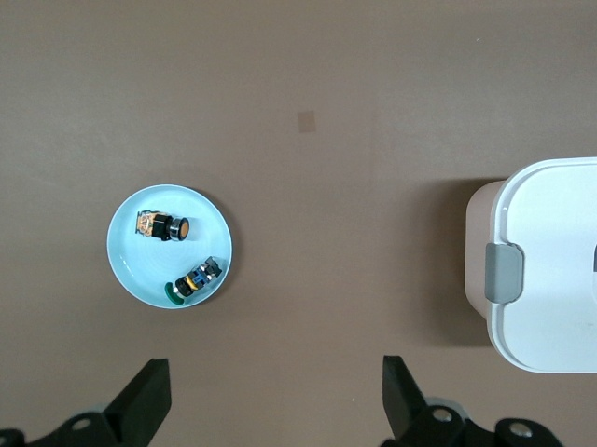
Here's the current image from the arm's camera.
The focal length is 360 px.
> Tell me how much farther the gripper must advance to line up with the green cap located at (193, 282). Measure in inches.
13.7 inches
> Compute the left/right, up/down and forward/back components of the move to the orange switch located at (166, 227), in the hand frame. Measure in inches.
Left by 7.1 inches, then up by 1.2 inches, then forward by 13.8 inches
> left or right for the green cap located at (193, 282)
Left
